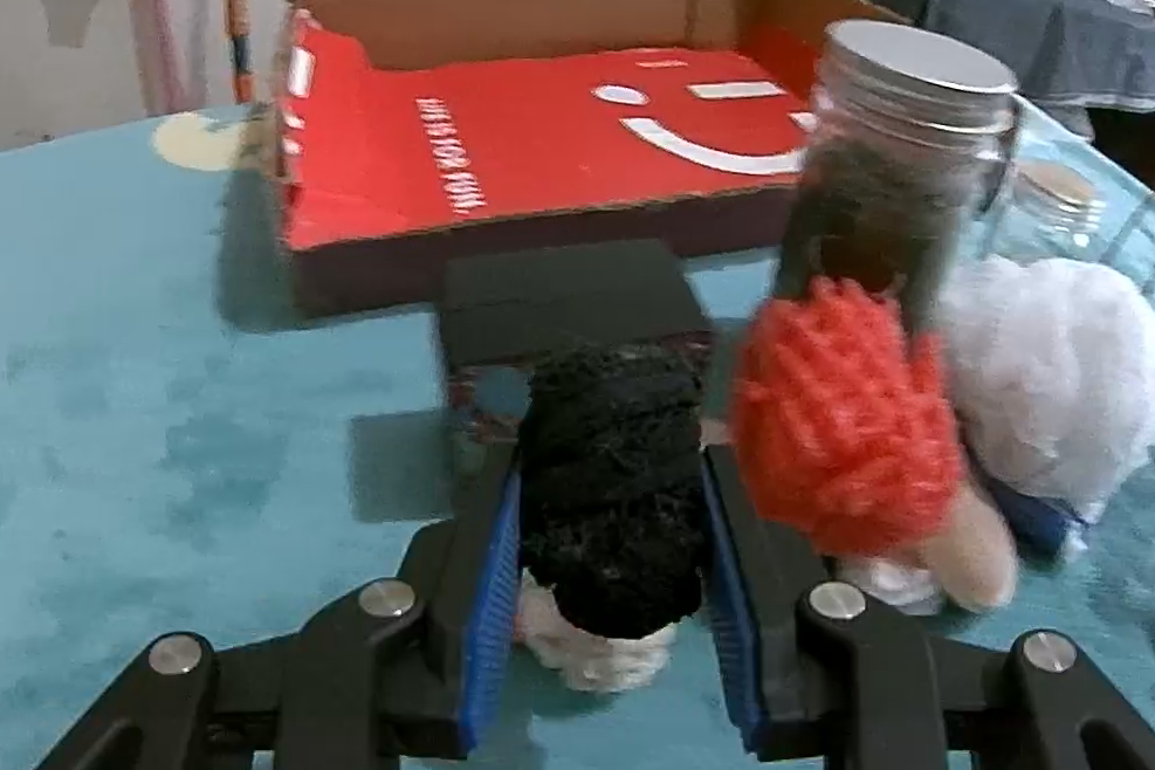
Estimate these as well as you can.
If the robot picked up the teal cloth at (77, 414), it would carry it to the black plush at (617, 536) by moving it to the right in the frame.
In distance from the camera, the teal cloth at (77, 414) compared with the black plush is farther.
